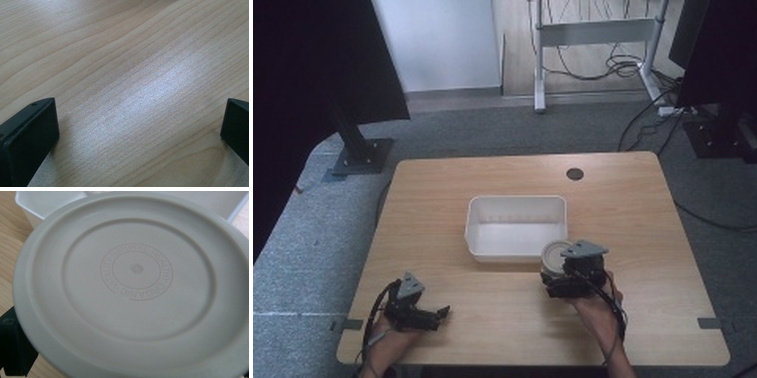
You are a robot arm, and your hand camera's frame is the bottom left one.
Prompt: Camera distance of the round grey plastic lid seen at 141,287? Give it in centimetres.
Response: Roughly 7.7 cm.

Prompt: Need depth of point 37,321 from the camera. Give it in centimetres.
Response: Roughly 5.8 cm.

Prompt: Pick the farther one: point 127,221 or point 156,327.
Response: Point 127,221.

